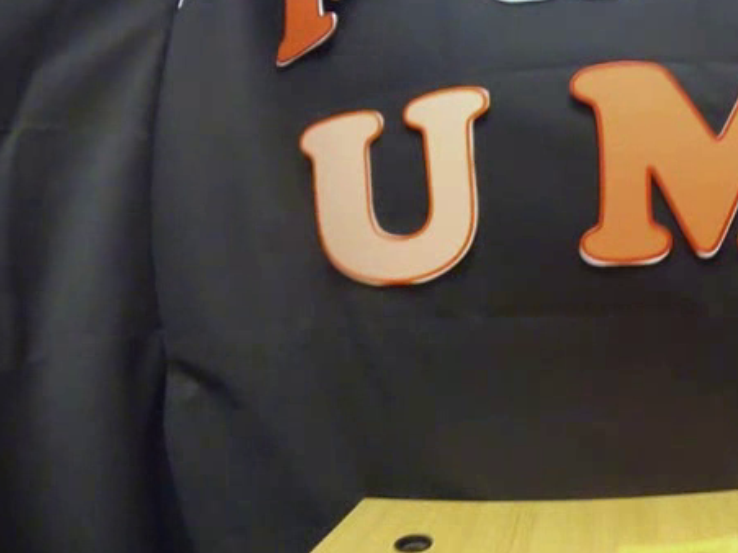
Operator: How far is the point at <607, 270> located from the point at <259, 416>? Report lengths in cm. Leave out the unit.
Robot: 60.4
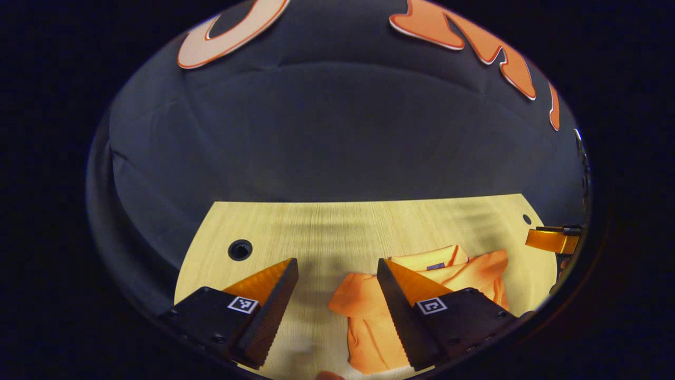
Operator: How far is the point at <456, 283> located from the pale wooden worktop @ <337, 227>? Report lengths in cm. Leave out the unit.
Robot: 26.7
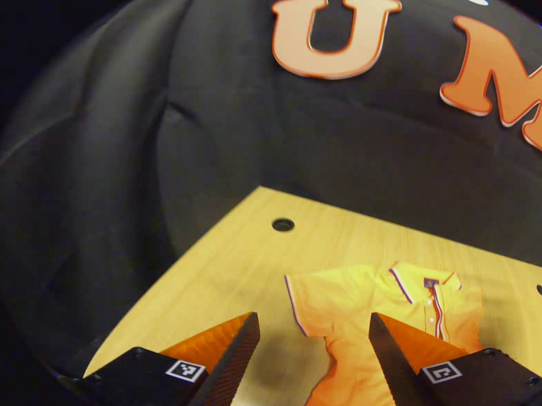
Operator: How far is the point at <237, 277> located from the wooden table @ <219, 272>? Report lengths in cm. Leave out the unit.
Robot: 3.8
